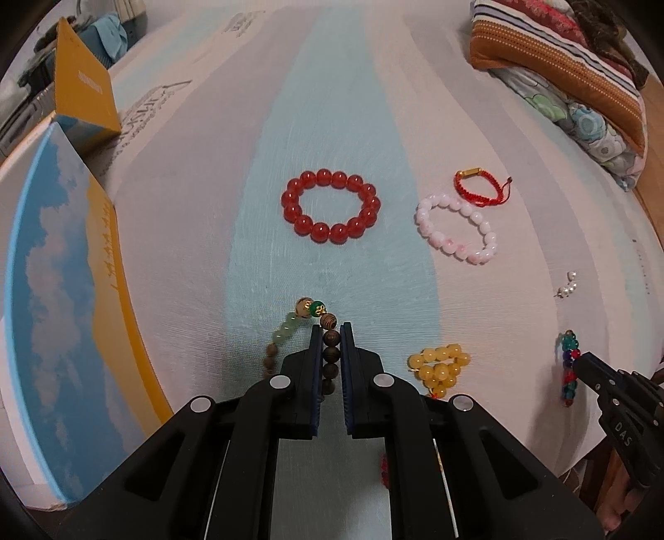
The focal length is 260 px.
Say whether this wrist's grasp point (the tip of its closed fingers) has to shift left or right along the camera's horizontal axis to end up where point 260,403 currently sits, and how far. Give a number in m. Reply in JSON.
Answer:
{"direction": "left", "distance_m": 0.019}

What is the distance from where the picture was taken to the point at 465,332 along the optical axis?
0.164 metres

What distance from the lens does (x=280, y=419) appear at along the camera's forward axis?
63mm

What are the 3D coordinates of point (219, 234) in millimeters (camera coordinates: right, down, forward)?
(-83, -29, 178)

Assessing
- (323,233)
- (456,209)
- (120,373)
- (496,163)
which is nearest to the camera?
(120,373)

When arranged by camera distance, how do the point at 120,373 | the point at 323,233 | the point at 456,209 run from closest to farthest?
1. the point at 120,373
2. the point at 323,233
3. the point at 456,209

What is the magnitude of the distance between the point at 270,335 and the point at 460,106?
1.447 ft

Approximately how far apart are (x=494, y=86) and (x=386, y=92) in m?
0.453

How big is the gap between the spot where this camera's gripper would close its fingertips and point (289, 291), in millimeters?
50

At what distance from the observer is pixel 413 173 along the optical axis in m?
0.221

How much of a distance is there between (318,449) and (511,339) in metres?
0.167

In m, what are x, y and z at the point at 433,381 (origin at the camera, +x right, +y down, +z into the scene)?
(0.069, 0.072, 0.148)

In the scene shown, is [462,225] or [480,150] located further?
[480,150]

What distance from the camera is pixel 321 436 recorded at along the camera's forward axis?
132 millimetres

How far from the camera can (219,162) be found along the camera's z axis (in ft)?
0.686

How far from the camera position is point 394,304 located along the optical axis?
0.169 m

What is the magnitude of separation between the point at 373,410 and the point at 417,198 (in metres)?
0.187

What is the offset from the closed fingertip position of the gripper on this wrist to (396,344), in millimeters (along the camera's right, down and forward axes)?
(44, 12, 28)

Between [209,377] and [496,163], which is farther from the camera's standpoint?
[496,163]

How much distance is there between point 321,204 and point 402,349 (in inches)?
4.84

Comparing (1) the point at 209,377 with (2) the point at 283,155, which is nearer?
(1) the point at 209,377

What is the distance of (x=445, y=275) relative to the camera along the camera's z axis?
0.180m

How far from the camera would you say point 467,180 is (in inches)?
8.93

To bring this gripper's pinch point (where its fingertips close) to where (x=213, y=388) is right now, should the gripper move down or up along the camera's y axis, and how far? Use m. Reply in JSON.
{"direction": "down", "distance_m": 0.037}

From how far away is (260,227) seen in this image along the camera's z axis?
0.600ft

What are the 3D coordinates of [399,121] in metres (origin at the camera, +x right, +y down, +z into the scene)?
(0.085, -0.184, 0.264)

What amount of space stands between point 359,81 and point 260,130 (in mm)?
205
